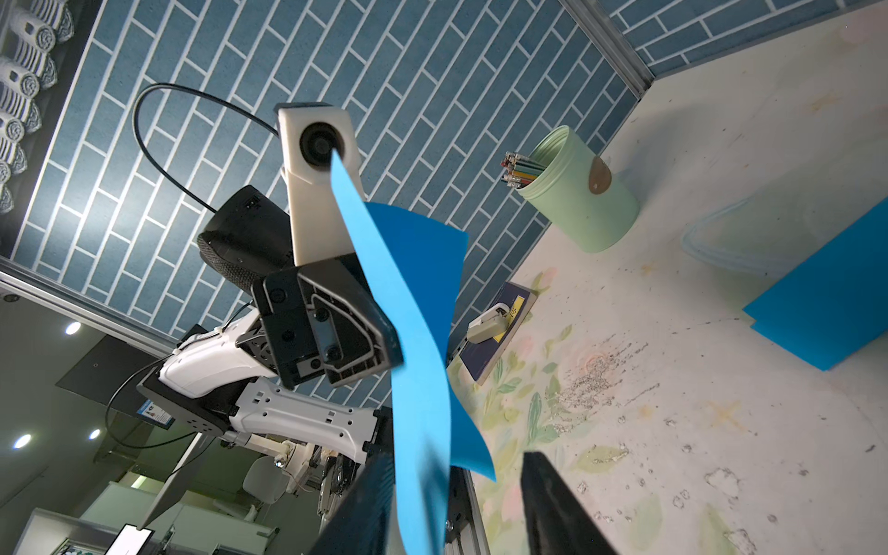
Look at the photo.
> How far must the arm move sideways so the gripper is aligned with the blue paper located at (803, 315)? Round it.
The sideways correction needed to align the end effector with the blue paper located at (803, 315) is 0.27 m to the right.
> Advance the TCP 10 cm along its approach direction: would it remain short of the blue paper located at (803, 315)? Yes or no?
Yes
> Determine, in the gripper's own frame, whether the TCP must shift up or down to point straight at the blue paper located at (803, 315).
To aim directly at the blue paper located at (803, 315), the end effector must shift, in its own frame, down.
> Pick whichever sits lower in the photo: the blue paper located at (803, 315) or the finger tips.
The finger tips are lower in the photo.
